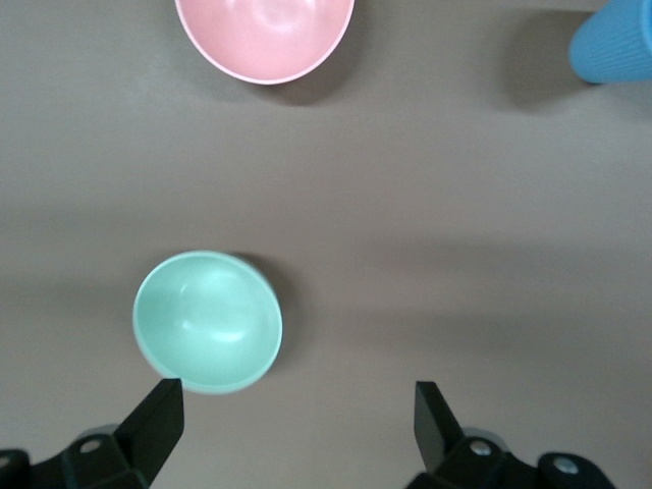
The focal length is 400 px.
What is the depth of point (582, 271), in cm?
38.2
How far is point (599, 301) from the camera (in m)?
0.39
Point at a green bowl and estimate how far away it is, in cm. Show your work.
Pixel: (207, 311)
Opposite edges: (133, 322), (281, 322)
Size in the image = 281 − 133 = 148 px
Real size ≈ 13.7 cm
Depth = focal length × real size / size in the image = 400 × 13.7 / 148 = 37.0 cm
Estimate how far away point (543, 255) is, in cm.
37.9
